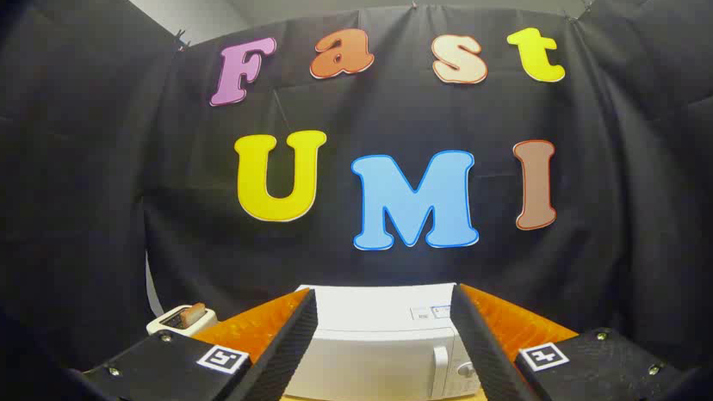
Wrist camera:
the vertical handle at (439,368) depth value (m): 0.385
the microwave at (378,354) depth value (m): 0.413
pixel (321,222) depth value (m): 0.788
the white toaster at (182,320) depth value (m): 0.517
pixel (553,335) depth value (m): 0.081
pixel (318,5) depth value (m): 1.775
